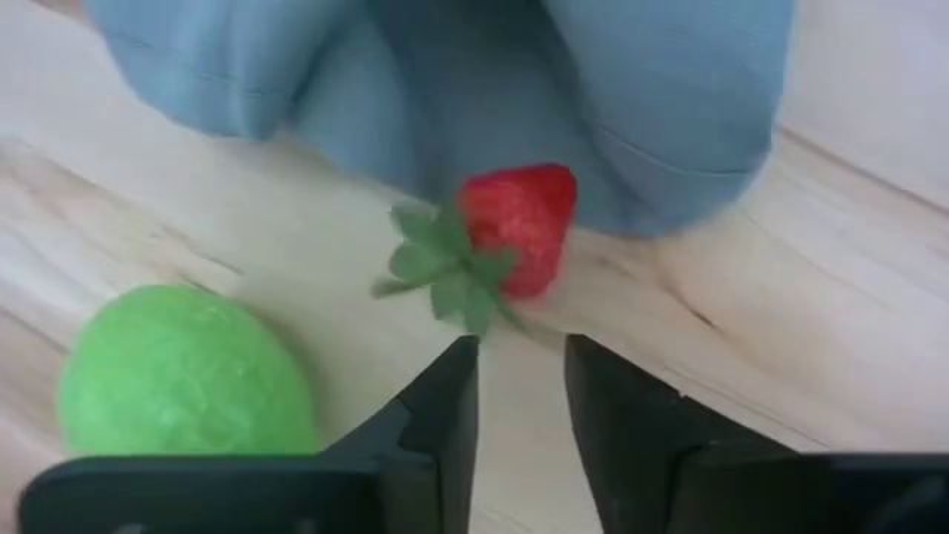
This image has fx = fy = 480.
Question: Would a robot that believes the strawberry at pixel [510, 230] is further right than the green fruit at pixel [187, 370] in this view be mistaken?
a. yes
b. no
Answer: b

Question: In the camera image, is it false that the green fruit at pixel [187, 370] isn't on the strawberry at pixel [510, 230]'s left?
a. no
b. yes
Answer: b

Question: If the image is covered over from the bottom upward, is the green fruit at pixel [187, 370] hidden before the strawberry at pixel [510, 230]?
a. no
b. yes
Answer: b

